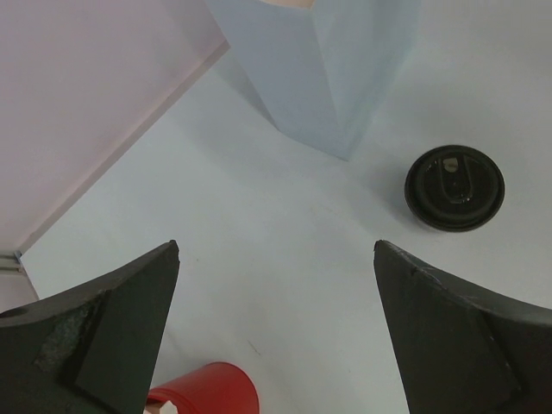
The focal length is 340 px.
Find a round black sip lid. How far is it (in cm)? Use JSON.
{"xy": [454, 185], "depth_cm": 32.6}
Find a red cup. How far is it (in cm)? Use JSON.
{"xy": [219, 388], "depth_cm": 36.8}
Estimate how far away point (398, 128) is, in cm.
45.7
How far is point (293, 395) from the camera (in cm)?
41.5
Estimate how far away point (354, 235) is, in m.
0.440
